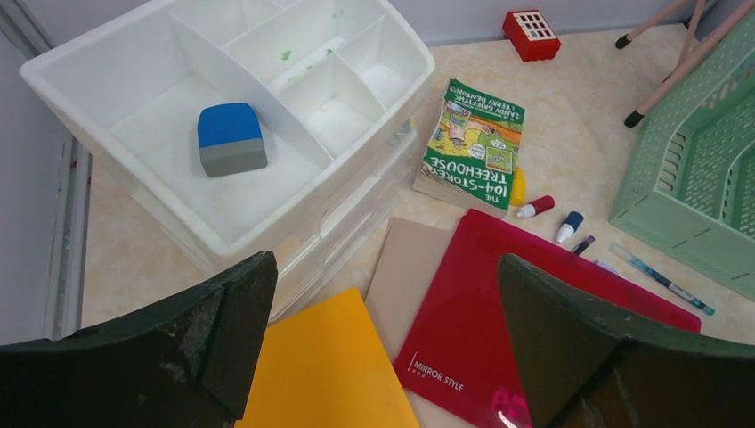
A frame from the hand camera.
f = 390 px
**Is the blue-grey eraser at pixel (229, 131) nearer the camera than the glossy red plastic folder at pixel (454, 366), or is it the reverse?**
the blue-grey eraser

**Would the blue-grey eraser at pixel (229, 131) make it through a 0.77 inches-wide passage?**
no

